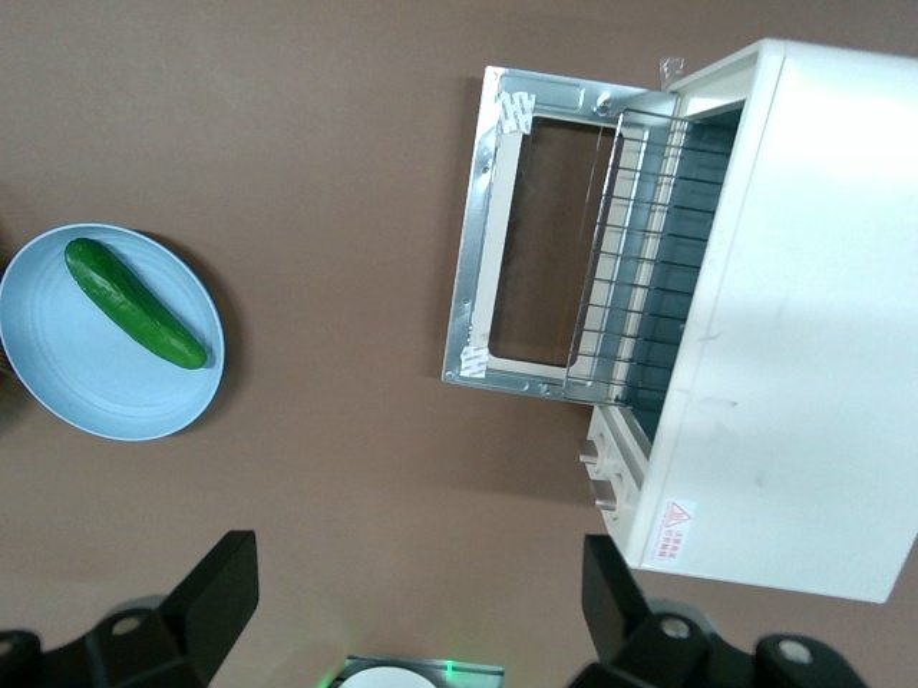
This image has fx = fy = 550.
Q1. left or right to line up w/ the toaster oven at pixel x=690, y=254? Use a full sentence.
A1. The toaster oven at pixel x=690, y=254 lies to the gripper's right.

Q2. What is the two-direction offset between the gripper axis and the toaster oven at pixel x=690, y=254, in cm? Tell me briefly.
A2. You'd move 21.1 centimetres to the right and 9.0 centimetres up.

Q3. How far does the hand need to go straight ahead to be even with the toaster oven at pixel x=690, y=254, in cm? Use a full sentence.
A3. The forward offset of the toaster oven at pixel x=690, y=254 from the gripper's fingertips along the gripper's axis is 35.7 centimetres.

